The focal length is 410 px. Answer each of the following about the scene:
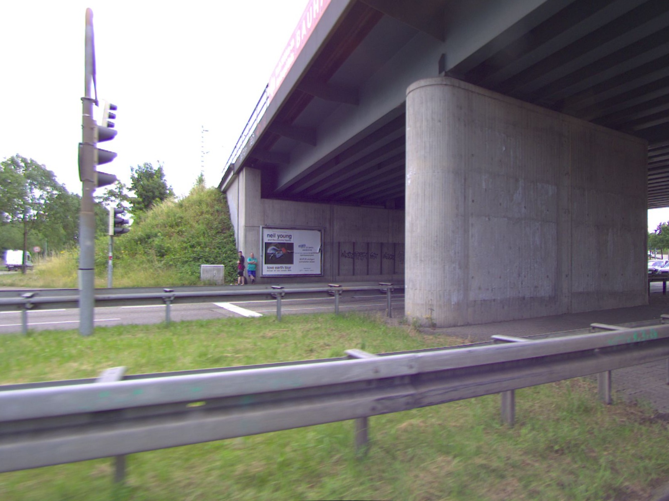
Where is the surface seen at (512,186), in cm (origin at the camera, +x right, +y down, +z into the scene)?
(391, -134, 892)

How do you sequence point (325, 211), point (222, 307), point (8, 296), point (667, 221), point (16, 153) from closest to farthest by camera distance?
point (8, 296) < point (222, 307) < point (325, 211) < point (16, 153) < point (667, 221)

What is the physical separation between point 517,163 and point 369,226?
17522mm

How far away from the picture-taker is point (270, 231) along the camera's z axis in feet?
75.5

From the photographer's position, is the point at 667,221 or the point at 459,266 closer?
the point at 459,266

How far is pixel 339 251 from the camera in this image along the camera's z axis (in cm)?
2536

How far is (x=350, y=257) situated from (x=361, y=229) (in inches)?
73.9

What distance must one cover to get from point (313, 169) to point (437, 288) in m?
13.3

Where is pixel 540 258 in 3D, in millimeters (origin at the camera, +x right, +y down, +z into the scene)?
(4779, 180, 9394)

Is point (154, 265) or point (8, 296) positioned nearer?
point (8, 296)

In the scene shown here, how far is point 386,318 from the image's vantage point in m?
8.62

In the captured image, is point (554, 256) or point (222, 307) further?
point (222, 307)

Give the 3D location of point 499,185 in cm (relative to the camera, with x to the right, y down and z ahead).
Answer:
(355, -135, 872)

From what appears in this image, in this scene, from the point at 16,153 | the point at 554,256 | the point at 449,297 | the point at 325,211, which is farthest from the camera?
the point at 16,153

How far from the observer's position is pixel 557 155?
9.77 meters

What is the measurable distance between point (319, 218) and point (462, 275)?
17.0 metres

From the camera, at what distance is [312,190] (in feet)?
78.8

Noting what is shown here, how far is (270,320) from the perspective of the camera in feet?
25.7

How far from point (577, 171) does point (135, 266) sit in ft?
67.3

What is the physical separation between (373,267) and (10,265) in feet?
66.8

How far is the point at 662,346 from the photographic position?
11.7ft

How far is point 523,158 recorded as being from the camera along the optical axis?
916 cm

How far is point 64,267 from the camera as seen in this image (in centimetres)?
2250
